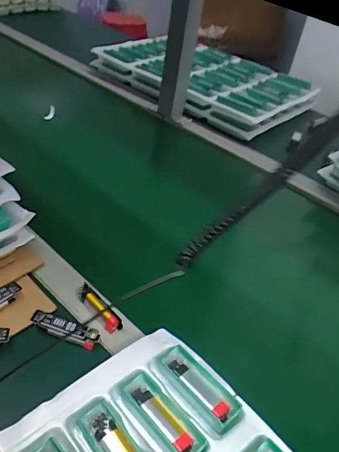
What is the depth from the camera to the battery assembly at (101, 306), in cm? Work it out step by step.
Opposite edges: (80, 288), (119, 330)
Actual size parallel to the image plane ≈ 6.1 cm
Apparent size = √((119 − 80)² + (330 − 288)²) = 57 px
Focal length ≈ 410 px
Depth = focal length × actual size / apparent size = 410 × 6.1 / 57 = 43.9 cm
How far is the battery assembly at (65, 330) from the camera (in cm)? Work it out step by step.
Opposite edges: (32, 315), (98, 342)
Actual size parallel to the image plane ≈ 7.2 cm
Apparent size = √((98 − 32)² + (342 − 315)²) = 71 px
Depth = focal length × actual size / apparent size = 410 × 7.2 / 71 = 41.6 cm
